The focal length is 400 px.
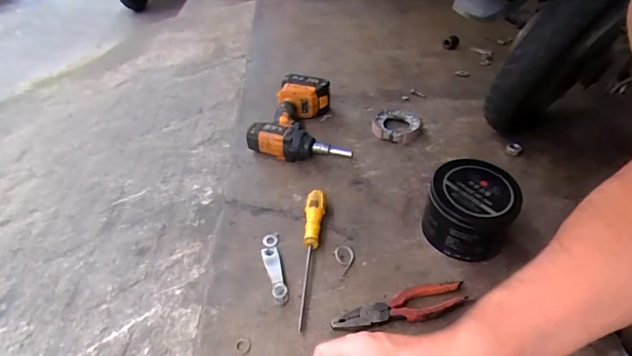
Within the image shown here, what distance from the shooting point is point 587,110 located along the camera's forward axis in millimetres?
959

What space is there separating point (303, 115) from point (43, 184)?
0.589 meters

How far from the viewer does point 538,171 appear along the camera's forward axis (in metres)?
0.790

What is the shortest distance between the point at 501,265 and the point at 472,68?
0.787 m

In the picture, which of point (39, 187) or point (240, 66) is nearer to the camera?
point (39, 187)

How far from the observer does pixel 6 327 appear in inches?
22.61

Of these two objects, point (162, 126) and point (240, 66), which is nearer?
point (162, 126)

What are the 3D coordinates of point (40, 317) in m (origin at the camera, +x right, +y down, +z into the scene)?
(-0.402, 0.204, 0.579)

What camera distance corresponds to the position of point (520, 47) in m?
0.662

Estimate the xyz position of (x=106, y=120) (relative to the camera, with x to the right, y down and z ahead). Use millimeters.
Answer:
(-567, -155, 1073)

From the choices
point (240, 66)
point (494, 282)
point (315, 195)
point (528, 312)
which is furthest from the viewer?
point (240, 66)

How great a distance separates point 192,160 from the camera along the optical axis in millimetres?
858

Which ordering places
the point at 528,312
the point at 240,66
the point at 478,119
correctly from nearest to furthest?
the point at 528,312 → the point at 478,119 → the point at 240,66

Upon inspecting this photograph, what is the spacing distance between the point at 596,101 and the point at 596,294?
87.1 cm

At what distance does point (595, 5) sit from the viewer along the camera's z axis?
0.606 meters

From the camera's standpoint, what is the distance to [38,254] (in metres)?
0.688

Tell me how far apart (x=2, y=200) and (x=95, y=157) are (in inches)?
7.78

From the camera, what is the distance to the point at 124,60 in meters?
1.448

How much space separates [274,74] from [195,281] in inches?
26.27

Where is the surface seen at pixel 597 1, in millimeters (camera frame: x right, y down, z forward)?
(428, -268, 603)

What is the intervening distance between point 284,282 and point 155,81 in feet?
3.094

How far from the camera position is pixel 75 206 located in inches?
30.50

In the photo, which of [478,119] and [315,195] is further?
[478,119]
